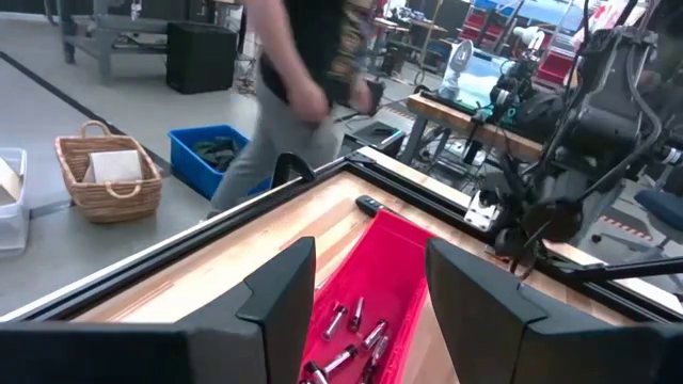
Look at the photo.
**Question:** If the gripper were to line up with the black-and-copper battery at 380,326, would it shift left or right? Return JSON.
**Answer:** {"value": "right"}

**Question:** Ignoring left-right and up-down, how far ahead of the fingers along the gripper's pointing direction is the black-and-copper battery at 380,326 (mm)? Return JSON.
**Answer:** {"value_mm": 249}

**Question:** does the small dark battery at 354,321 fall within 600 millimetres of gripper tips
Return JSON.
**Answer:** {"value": true}

